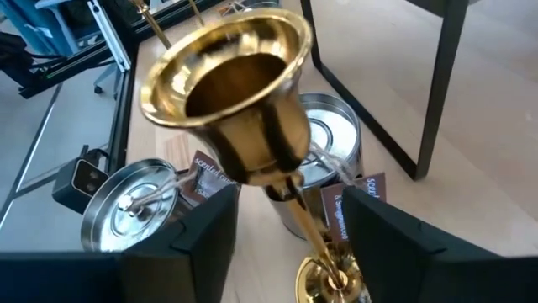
distance from fingertips to the silver tin @ (x=334, y=126)?
Answer:
about 7.6 cm
Depth of the tag @ (x=372, y=184) from the viewer?
Answer:
about 15.0 cm
Relative to the gripper, how far over to the left or right is the tag @ (x=372, y=184)?
Answer:
4.7 cm to the right
